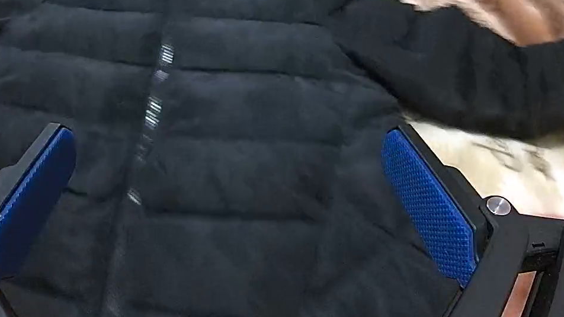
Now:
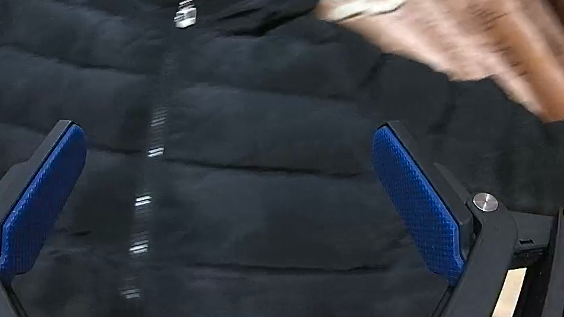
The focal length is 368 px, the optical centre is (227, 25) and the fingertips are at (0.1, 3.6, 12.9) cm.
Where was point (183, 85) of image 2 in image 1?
[185, 19]
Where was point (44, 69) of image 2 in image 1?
[79, 14]
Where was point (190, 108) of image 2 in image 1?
[191, 33]
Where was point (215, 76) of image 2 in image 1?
[211, 11]
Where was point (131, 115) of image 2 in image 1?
[145, 39]
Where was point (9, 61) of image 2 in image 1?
[52, 11]
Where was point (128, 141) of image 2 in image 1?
[143, 57]
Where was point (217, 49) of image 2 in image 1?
out of view
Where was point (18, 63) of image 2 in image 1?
[59, 12]
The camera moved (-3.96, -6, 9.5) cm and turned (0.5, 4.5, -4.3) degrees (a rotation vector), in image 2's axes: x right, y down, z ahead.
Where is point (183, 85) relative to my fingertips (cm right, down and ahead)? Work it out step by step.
Match in image 1: (185, 19)
Lens distortion: small
With the camera's turn undone = (185, 19) rotated by (-0.5, -4.5, 4.3) degrees = (156, 18)
Disparity in y = 18 - 85 = -67 px
Pixels from centre = 18 - 25 = -7 px
Depth = (focal length * move down - pixels from centre * move ahead) / disparity = (368 * (-6) - (-7) * 9.5) / (-67) = (-2208 - (-66.5)) / (-67) = -2141.5 / (-67) = 32.0 cm
Right of the camera = (x - centre x) * depth / focal length = (183 - 227) * 32.0 / 368 = -3.8 cm
Down from the camera = (y - centre y) * depth / focal length = (85 - 25) * 32.0 / 368 = 5.2 cm
From the fingertips = (right, down, depth) - fingertips = (-3.8, 5.2, 32.0) - (0.1, 3.6, 12.9) = (-3.9, 1.6, 19.1) cm
If I closed now, would that point be between the fingertips? no
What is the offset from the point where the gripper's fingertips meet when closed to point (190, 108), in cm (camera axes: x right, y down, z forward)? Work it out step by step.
Match in image 1: (191, 33)
Lens distortion: small
With the camera's turn undone = (191, 33) rotated by (-0.5, -4.5, 4.3) degrees = (161, 32)
Disparity in y = 32 - 108 = -76 px
Pixels from centre = 32 - 25 = 7 px
Depth = (focal length * move down - pixels from centre * move ahead) / disparity = (368 * (-6) - 7 * 9.5) / (-76) = (-2208 - 66.5) / (-76) = -2274.5 / (-76) = 29.9 cm
Right of the camera ≈ -3.1 cm
Down from the camera ≈ 6.9 cm
From the fingertips = (right, down, depth) - fingertips = (-3.1, 6.9, 29.9) - (0.1, 3.6, 12.9) = (-3.2, 3.3, 17.0) cm
If I closed now, would that point be between the fingertips? no
